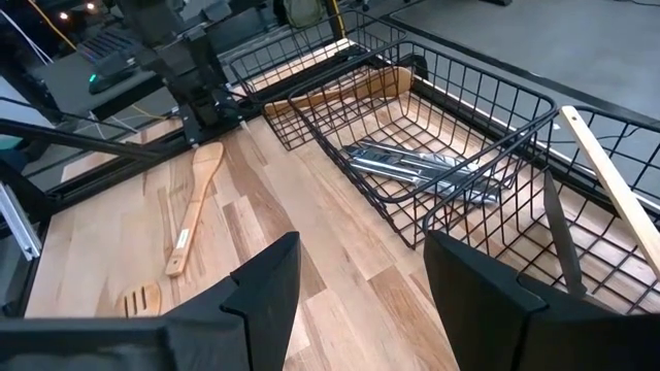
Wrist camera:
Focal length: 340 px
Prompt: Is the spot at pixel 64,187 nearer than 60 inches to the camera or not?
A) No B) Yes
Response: B) Yes

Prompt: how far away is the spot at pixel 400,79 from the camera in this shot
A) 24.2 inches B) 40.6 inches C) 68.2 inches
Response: A) 24.2 inches

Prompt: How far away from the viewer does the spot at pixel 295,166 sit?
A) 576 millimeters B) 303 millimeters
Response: A) 576 millimeters

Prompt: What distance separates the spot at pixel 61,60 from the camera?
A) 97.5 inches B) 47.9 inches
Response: B) 47.9 inches

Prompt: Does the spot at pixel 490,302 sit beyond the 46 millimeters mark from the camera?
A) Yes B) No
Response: A) Yes

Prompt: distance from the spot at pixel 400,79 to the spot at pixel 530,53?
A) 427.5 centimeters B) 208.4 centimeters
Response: B) 208.4 centimeters

